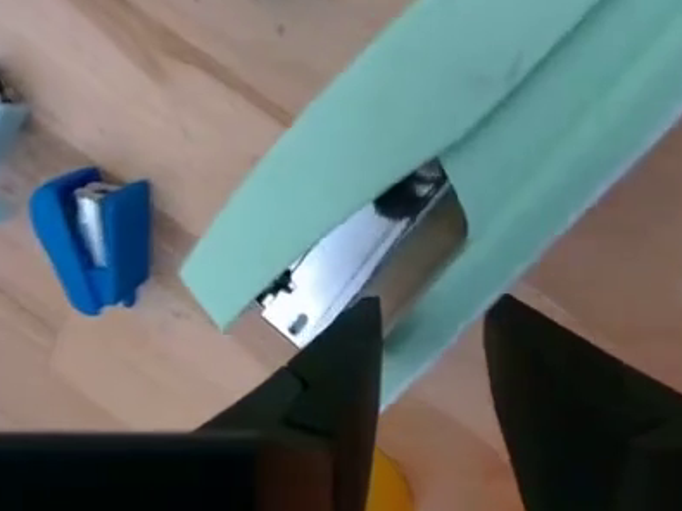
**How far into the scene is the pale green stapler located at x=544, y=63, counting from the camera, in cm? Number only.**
8.9

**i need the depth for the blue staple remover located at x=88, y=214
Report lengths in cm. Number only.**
14.9

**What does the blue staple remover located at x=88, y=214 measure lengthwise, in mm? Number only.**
43

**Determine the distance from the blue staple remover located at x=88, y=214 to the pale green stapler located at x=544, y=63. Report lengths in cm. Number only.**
12.2

